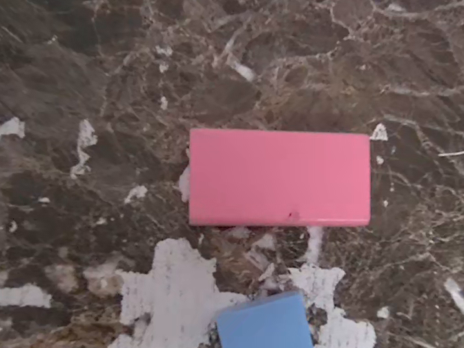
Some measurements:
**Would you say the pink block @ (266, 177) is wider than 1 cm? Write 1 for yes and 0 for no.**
1

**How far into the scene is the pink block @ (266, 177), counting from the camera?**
15.0 cm.

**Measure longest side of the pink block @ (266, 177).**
5.9 cm.

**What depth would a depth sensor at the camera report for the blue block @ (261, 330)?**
14.9 cm.

